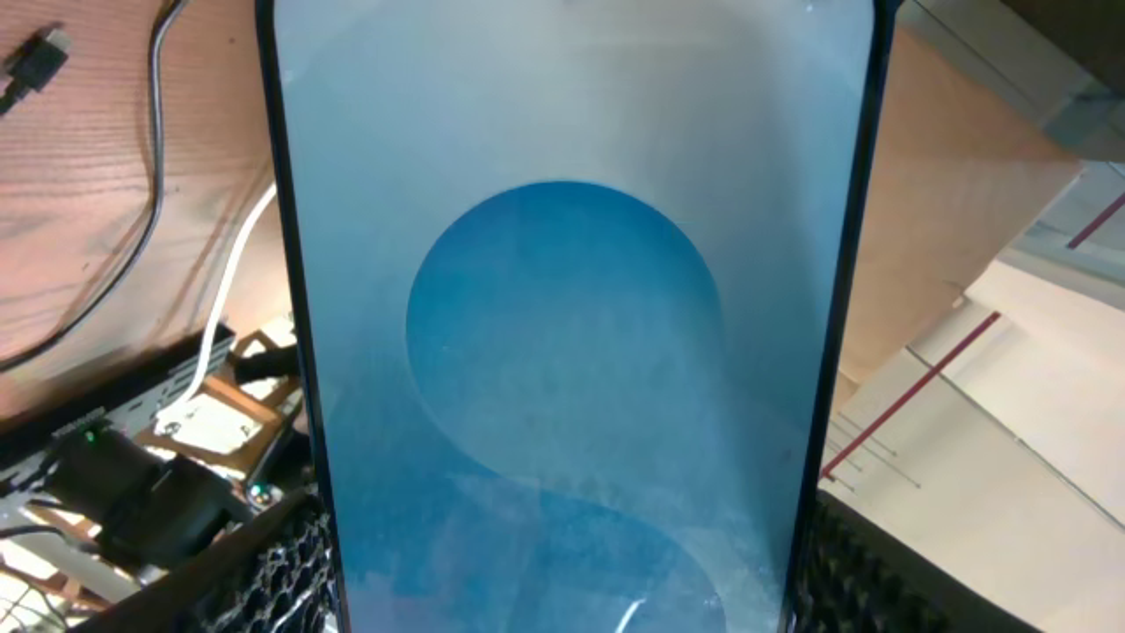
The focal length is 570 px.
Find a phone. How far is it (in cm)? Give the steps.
Location: (572, 167)
Edge pixels: (296, 316), (844, 316)
Span in the image = 844 − 296 = 548 px
Physical span ≈ 7.6 cm
Depth = focal length × physical span ÷ span in the image = 570 × 7.6 ÷ 548 = 7.9 cm
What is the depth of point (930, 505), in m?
2.77
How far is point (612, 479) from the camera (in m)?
0.09
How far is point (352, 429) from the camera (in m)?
0.08
